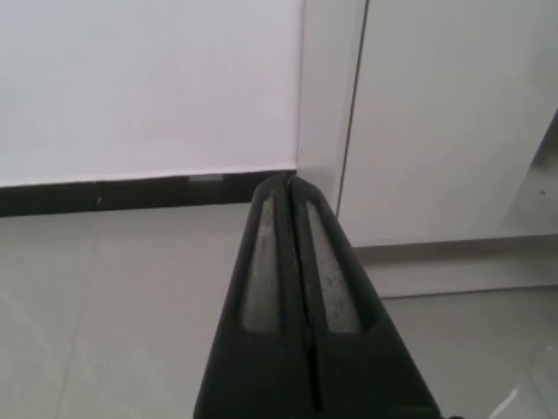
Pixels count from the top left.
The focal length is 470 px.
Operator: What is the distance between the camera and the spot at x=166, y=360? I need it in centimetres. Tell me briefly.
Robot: The range from the camera to the spot at x=166, y=360 is 58.0 cm.
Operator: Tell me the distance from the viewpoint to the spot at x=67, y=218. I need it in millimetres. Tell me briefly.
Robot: The spot at x=67, y=218 lies at roughly 745 mm from the camera.
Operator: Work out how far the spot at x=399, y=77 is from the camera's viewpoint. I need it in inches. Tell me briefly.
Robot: The distance from the camera to the spot at x=399, y=77 is 17.3 in.
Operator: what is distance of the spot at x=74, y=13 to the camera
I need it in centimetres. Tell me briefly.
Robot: The z-distance from the camera to the spot at x=74, y=13 is 57.5 cm.
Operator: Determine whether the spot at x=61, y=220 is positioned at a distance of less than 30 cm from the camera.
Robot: No.
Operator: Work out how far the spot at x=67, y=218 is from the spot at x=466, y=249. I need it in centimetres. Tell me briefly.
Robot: The spot at x=67, y=218 and the spot at x=466, y=249 sit about 62.9 cm from each other.
